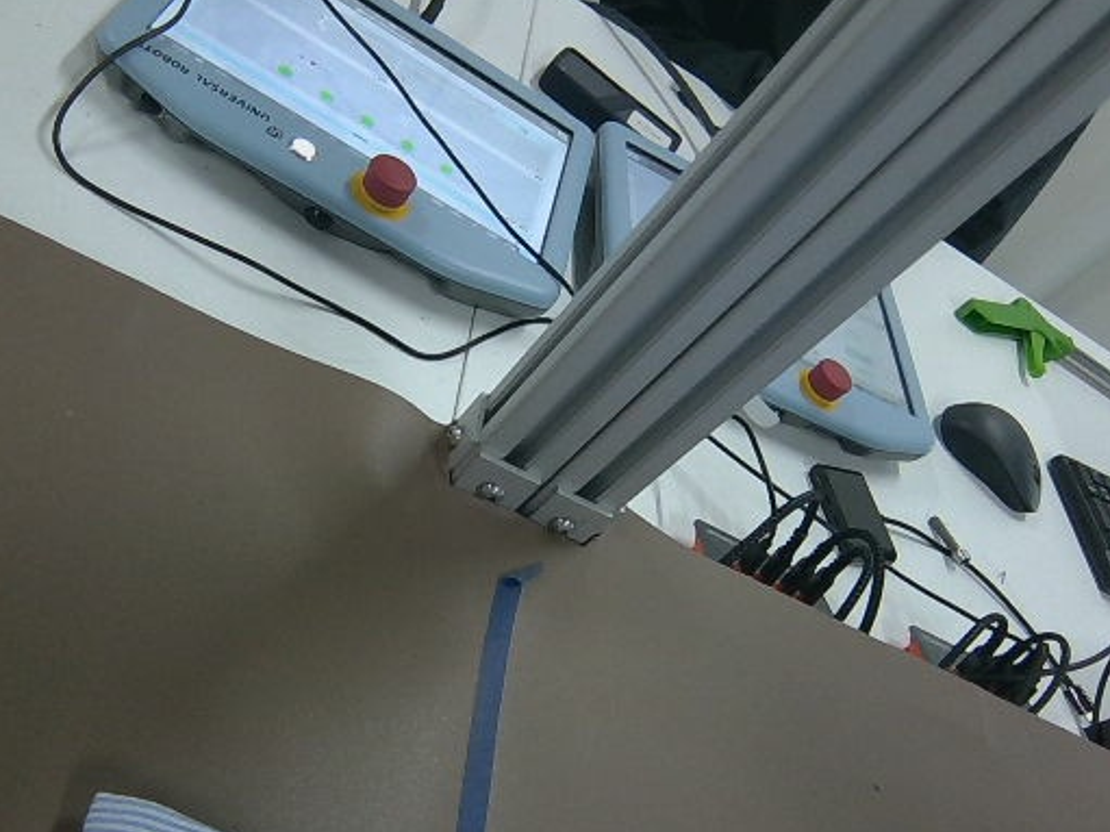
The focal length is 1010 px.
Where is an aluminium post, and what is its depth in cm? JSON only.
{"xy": [728, 255], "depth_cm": 29.5}
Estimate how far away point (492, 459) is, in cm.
36.9
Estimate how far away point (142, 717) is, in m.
0.28
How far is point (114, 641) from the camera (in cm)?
29.0
